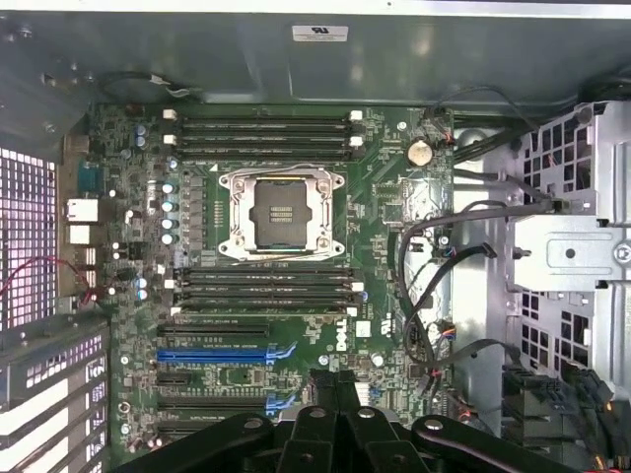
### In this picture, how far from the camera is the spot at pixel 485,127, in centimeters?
33.8cm

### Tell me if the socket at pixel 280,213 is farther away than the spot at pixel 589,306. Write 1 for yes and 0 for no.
1

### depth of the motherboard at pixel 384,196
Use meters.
0.322m

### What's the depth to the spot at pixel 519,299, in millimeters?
335mm

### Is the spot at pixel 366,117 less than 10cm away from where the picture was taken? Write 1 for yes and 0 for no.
0

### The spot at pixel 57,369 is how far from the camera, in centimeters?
25.4cm

